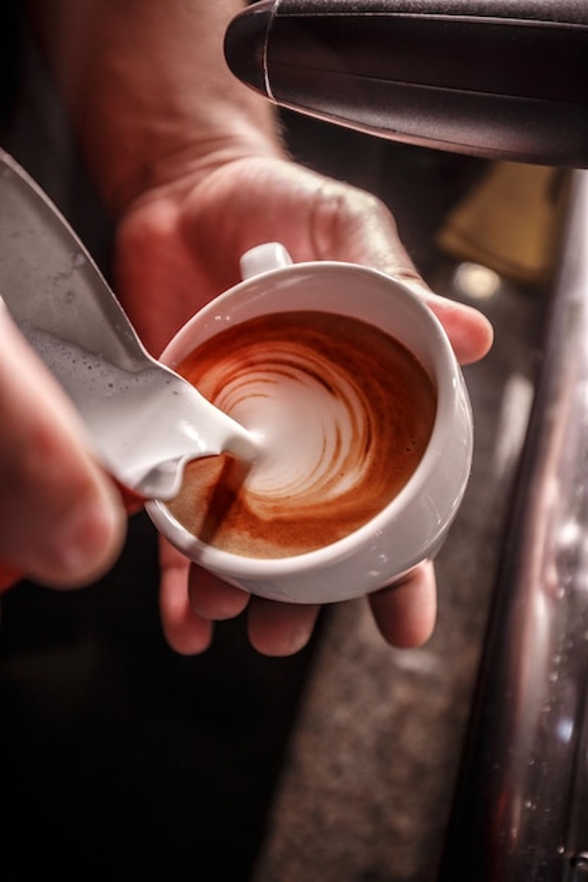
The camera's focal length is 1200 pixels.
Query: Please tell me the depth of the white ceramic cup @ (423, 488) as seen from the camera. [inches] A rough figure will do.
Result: Roughly 14 inches.
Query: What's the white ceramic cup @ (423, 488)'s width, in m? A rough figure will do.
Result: My estimate is 0.10 metres.
